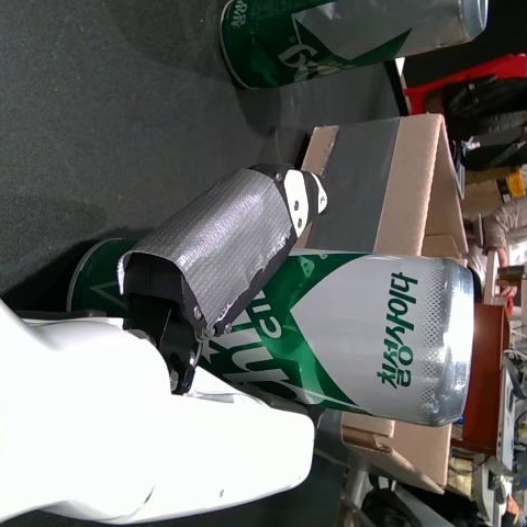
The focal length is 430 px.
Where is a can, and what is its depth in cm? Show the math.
Location: (277, 43)
Opposite edges: (221, 43), (455, 43)
Size in pixels = 455 - 221 = 234 px
Actual size ≈ 12.2 cm
Distance from the camera = focal length * actual size / size in pixels = 430 * 12.2 / 234 = 22.4 cm
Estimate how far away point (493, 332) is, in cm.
123.4
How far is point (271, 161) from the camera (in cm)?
29.0
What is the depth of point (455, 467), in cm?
163.2
